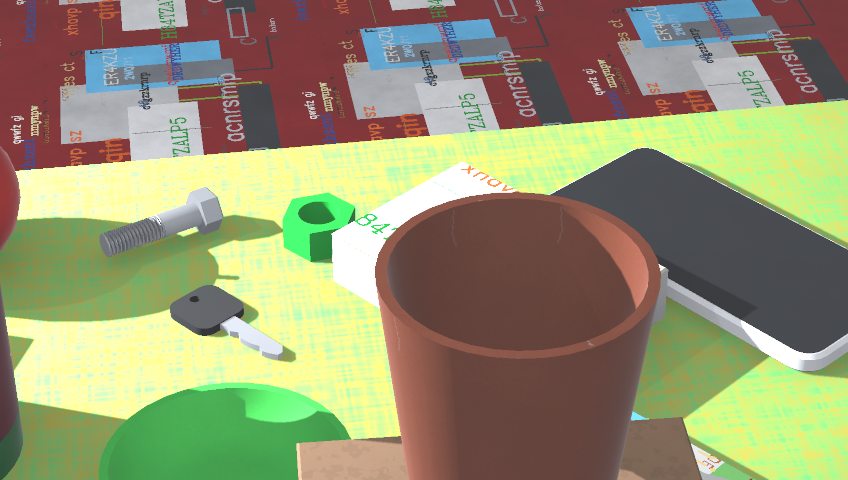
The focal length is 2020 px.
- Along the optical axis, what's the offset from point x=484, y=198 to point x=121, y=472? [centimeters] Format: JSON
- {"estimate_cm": 14.4}
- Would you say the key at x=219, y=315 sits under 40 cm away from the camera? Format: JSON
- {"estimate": false}
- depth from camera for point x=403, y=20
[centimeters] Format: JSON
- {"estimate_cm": 284.5}
